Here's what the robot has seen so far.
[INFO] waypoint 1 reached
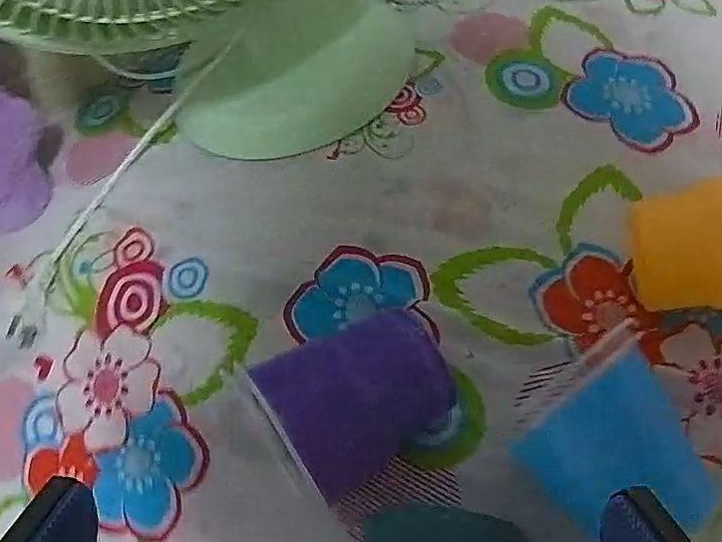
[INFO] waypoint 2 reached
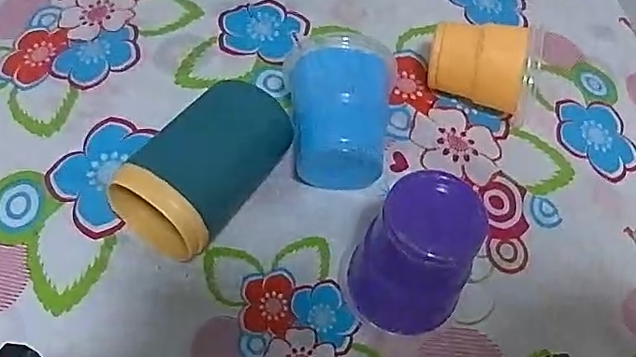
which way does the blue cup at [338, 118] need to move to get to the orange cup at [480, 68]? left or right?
Right.

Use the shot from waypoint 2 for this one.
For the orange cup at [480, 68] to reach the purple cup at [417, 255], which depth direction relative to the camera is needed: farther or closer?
Closer.

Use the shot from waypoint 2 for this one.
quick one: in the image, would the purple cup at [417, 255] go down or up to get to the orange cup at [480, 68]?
Up.

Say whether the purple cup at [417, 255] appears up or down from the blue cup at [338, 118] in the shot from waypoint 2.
Down.

